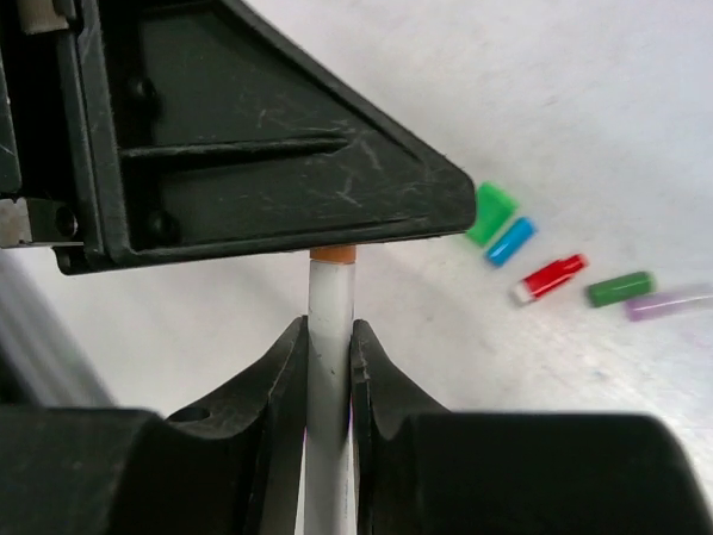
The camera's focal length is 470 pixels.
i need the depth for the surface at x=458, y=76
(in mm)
312 mm

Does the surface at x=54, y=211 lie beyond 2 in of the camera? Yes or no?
yes

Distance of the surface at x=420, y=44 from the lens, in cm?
32.7 cm

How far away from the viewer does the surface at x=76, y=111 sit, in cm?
9.6 cm

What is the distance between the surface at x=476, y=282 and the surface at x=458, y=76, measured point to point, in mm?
139 mm

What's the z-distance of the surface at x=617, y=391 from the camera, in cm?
24.2 cm

